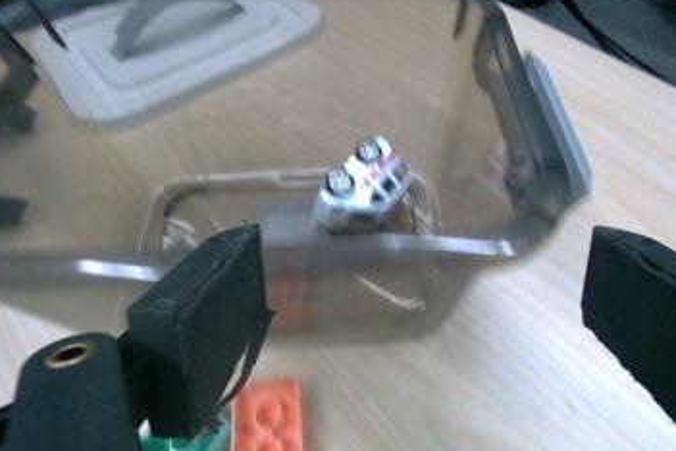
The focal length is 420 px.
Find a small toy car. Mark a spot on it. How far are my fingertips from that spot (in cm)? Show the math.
Where the fingertips would meet: pixel (419, 244), depth ~ 11.2 cm
Small toy car: pixel (364, 187), depth ~ 24.3 cm
Ahead = object depth - fingertip depth = 24.3 - 11.2 = 13.1 cm
Right of the fingertips ~ -2.1 cm
Down from the fingertips ~ -2.5 cm
Distance = sqrt(ahead**2 + right**2 + down**2) = sqrt(13.1**2 + (-2.1)**2 + (-2.5)**2) = 13.5 cm
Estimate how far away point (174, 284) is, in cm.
6.8
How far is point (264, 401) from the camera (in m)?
0.199
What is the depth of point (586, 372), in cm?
22.9
